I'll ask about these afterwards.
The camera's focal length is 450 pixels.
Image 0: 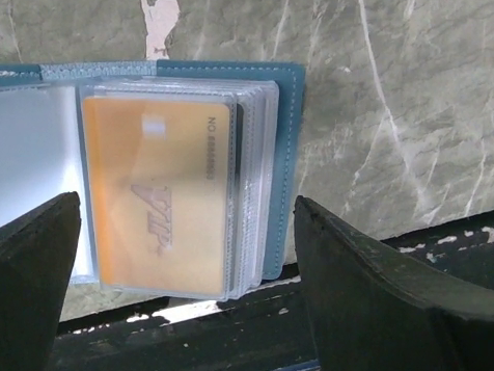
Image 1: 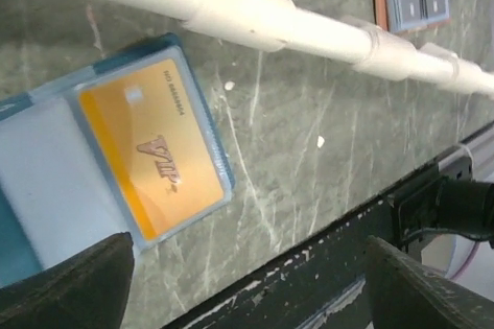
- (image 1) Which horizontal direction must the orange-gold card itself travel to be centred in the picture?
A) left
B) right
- B) right
